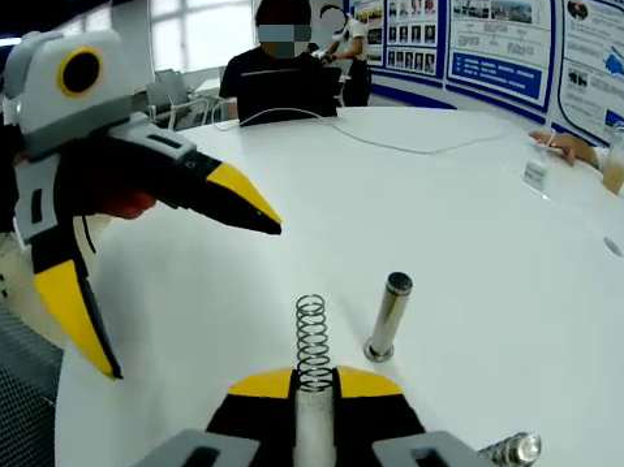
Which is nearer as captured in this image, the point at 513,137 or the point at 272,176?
the point at 272,176

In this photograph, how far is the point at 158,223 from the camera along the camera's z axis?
0.847 ft

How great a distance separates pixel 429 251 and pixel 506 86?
95.05 inches

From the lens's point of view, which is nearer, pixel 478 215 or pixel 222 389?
pixel 222 389

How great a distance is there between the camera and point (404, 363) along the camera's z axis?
0.445 feet

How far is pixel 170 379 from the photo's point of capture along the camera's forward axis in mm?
126

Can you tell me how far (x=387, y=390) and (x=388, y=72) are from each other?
3.875m

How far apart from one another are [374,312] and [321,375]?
56mm

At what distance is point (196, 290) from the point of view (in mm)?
183

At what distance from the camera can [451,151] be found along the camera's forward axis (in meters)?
0.423

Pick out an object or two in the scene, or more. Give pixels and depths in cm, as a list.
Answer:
- upright pin (390, 314): 11.5 cm

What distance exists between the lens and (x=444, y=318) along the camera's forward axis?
15.8cm

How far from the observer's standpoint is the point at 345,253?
0.214 metres

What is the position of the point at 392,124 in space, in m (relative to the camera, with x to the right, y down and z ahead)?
(0.177, -0.243, 0.555)

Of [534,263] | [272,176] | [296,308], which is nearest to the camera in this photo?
[296,308]

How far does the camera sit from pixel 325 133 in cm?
48.9

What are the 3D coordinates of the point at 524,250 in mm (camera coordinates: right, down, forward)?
(205, 15, 208)

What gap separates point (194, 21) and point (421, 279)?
189.40 inches
